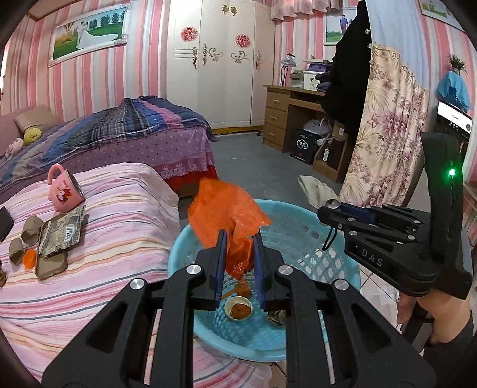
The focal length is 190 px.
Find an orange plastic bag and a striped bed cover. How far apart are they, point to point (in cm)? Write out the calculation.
Orange plastic bag: pixel (214, 212), depth ≈ 14.8 cm
Striped bed cover: pixel (130, 232), depth ≈ 24.1 cm
Difference across the image ≈ 15.3 cm
Depth difference = 24.1 − 14.8 = 9.3 cm
Distance = √(difference across the image² + depth difference²) = √(15.3² + 9.3²) = 17.9 cm
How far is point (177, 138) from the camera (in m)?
0.877
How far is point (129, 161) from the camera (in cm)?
80.4
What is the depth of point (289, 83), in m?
2.067
